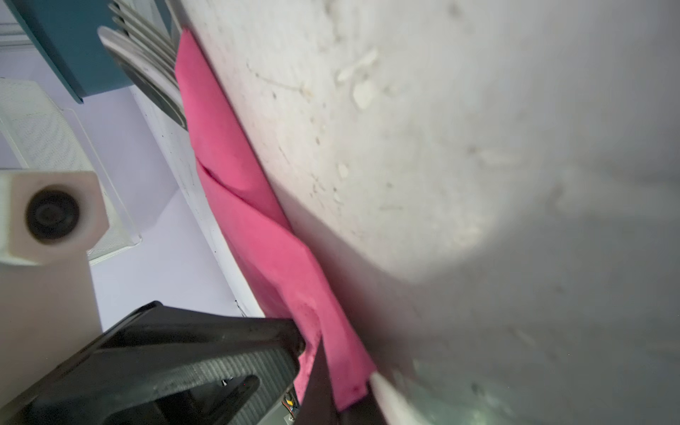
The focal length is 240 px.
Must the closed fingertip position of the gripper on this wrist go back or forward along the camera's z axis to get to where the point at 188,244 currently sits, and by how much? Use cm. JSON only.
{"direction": "forward", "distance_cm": 54.7}

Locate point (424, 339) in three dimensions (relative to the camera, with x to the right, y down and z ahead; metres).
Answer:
(0.022, 0.031, 0.060)

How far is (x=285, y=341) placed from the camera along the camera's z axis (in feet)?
0.315

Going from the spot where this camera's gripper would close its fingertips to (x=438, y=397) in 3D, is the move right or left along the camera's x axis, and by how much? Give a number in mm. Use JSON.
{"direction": "right", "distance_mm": 30}

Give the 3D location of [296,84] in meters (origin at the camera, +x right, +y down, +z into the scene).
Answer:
(-0.009, -0.027, 0.057)

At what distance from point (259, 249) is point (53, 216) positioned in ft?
0.265

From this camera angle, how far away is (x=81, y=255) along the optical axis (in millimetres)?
109

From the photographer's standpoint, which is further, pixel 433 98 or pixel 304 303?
pixel 304 303

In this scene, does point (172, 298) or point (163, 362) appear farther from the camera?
point (172, 298)

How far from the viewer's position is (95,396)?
3.06 inches

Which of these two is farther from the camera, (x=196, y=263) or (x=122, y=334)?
(x=196, y=263)

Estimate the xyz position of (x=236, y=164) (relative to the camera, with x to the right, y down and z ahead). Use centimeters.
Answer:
(-3.9, -1.5, 9.4)

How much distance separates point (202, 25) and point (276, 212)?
0.069 metres

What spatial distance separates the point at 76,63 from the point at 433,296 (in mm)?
343

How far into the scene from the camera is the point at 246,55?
0.069 meters

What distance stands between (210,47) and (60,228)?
91 millimetres

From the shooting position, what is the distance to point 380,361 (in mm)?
85

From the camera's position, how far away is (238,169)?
0.308ft

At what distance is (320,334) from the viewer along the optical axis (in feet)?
0.294

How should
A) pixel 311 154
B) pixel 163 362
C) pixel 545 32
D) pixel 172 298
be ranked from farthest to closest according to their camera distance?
pixel 172 298, pixel 163 362, pixel 311 154, pixel 545 32

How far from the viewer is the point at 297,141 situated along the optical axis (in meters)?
0.067

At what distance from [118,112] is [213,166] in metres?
0.707

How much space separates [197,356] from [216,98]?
92mm

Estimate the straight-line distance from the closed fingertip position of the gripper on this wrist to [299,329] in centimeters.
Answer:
1.6

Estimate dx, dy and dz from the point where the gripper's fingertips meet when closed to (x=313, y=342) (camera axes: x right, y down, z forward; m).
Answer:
(-0.008, 0.001, 0.001)

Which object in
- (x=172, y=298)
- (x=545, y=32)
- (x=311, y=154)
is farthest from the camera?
(x=172, y=298)

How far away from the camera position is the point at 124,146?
1.905 feet
